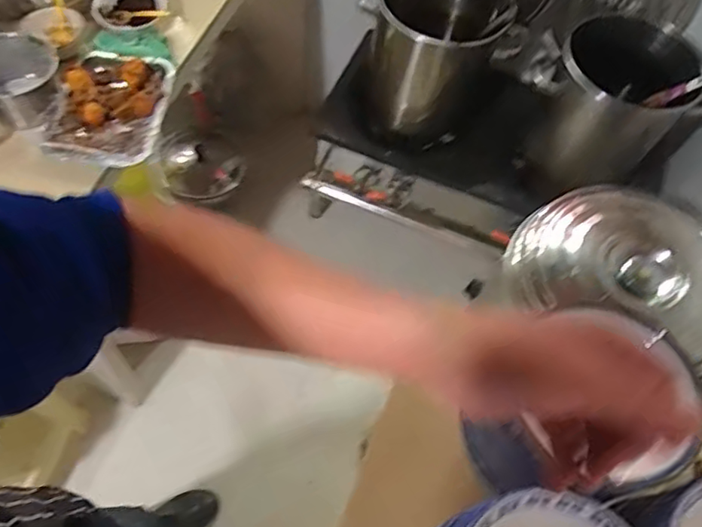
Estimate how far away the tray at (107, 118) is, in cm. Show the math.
Edges: (133, 57), (103, 166)
Real size ~ 19.7 cm
Size in the image = sqrt((133 - 103)**2 + (166 - 57)**2) = 113 px
Focal length ~ 570 px
Depth = focal length * real size / size in the image = 570 * 19.7 / 113 = 99.4 cm
